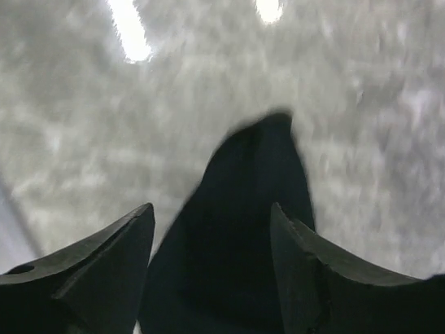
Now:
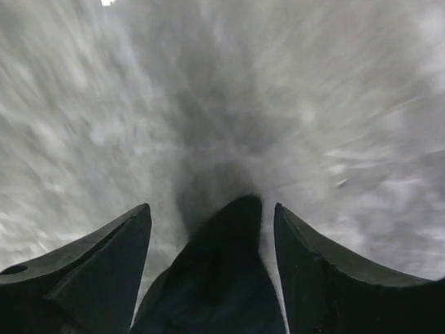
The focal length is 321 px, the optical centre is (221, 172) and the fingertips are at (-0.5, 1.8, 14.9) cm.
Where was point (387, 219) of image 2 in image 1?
[405, 136]
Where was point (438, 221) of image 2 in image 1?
out of view
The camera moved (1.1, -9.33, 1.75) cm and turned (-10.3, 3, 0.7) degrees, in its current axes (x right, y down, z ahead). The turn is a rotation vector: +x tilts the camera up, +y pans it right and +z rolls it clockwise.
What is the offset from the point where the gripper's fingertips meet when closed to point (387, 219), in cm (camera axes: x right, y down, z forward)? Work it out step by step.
In image 1: (405, 136)
Lens distortion: small
With the camera's turn undone = (405, 136) rotated by (10.3, -3, -0.7) degrees = (389, 75)
Shift in y = 75 - 219 = -144 px
Pixels from centre = 75 - 172 = -97 px
Depth = (focal length · move down - pixels from centre · move ahead) / shift = (321 · (-9.33) - (-97) · 1.75) / (-144) = (-2994.93 - (-169.75)) / (-144) = -2825.18 / (-144) = 19.6 cm
Right of the camera = (x - centre x) · depth / focal length = (387 - 221) · 19.6 / 321 = 10.1 cm
Down from the camera = (y - centre y) · depth / focal length = (219 - 172) · 19.6 / 321 = 2.9 cm
From the fingertips = (right, down, depth) - fingertips = (10.1, 2.9, 19.6) - (-0.5, 1.8, 14.9) = (10.6, 1.1, 4.7) cm
Between the fingers? no
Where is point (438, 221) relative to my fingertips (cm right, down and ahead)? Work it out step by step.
In image 1: out of view, so can't triangulate
Depth by eye ≈ 19.8 cm
Right of the camera = (x - centre x) · depth / focal length = (438 - 221) · 19.8 / 321 = 13.4 cm
Down from the camera = (y - centre y) · depth / focal length = (221 - 172) · 19.8 / 321 = 3.0 cm
From the fingertips = (right, down, depth) - fingertips = (13.4, 3.0, 19.8) - (-0.5, 1.8, 14.9) = (13.9, 1.2, 4.9) cm
Between the fingers? no
